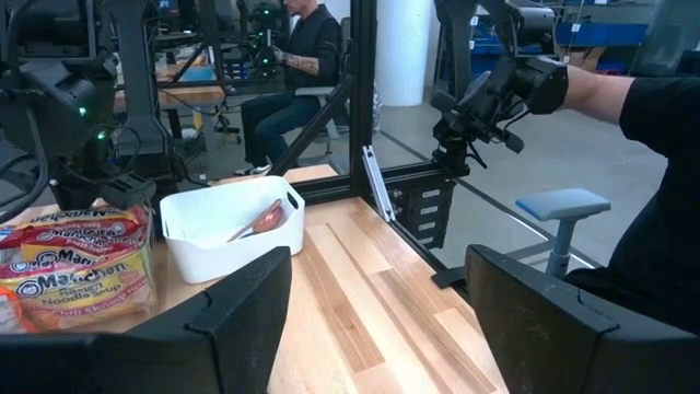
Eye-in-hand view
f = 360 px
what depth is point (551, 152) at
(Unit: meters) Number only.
3.571
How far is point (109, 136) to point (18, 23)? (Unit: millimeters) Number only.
127
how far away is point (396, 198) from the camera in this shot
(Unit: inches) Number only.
31.8
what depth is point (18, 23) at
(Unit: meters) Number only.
0.314
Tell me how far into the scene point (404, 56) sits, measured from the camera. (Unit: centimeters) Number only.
447.9
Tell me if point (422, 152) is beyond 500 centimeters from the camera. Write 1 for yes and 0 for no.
0
